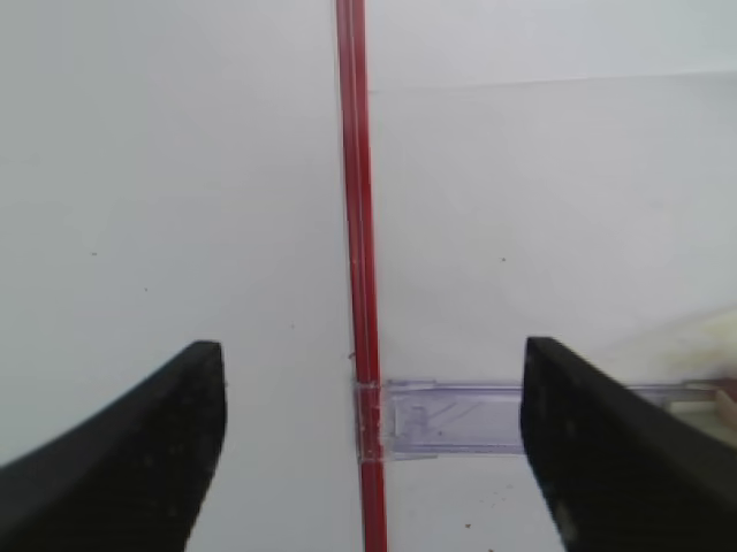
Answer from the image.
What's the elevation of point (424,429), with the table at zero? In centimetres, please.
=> About 0.0 cm.
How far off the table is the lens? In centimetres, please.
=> About 22.5 cm.
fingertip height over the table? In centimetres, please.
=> About 11.8 cm.
